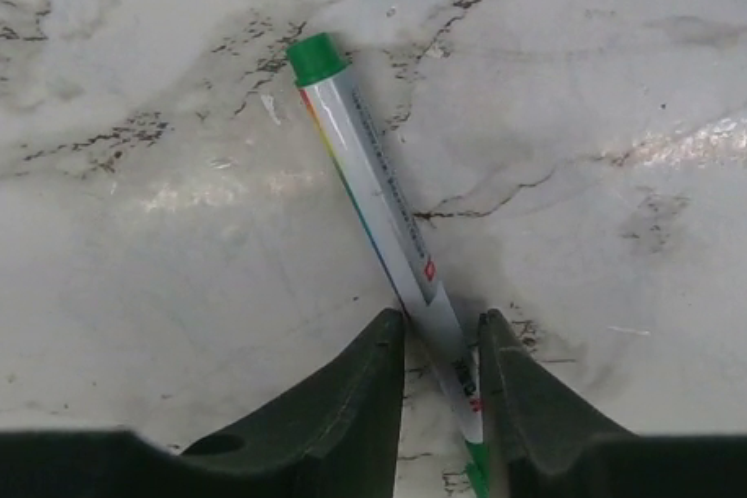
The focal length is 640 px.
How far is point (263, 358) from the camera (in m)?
0.155
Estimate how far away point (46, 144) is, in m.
0.132
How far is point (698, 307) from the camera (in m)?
0.155
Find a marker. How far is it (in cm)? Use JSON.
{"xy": [330, 95], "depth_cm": 12.4}
